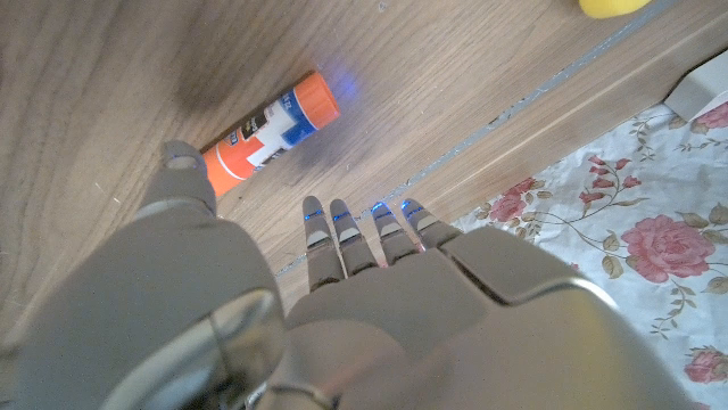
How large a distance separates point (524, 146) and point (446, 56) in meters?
0.242

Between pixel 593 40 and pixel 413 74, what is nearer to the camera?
pixel 413 74

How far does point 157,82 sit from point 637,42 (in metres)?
0.408

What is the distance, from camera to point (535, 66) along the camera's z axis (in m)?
0.226

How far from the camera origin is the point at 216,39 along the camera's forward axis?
0.127 metres

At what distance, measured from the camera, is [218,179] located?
0.170 meters

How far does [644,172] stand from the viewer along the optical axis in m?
0.387

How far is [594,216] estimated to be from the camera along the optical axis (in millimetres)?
396

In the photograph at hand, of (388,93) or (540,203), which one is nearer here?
(388,93)

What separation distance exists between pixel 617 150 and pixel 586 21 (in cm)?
32.6

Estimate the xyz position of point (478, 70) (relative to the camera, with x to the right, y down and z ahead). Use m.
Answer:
(0.097, -0.104, 0.206)

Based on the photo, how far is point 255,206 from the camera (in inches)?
9.87

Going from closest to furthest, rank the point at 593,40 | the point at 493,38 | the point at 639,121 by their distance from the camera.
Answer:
the point at 493,38, the point at 593,40, the point at 639,121

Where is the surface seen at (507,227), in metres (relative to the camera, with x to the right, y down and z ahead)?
(0.276, 0.028, 0.469)

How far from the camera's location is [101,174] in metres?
0.164

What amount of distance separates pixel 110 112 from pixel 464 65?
0.230 m

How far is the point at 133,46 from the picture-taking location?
0.385ft

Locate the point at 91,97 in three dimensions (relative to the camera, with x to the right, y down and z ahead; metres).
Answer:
(-0.134, -0.052, 0.128)

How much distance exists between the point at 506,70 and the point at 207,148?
24.5 centimetres

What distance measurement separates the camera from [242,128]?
0.161m

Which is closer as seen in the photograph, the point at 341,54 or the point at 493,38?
the point at 341,54

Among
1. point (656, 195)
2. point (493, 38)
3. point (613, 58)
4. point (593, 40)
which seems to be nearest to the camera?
point (493, 38)

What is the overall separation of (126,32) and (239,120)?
62 millimetres
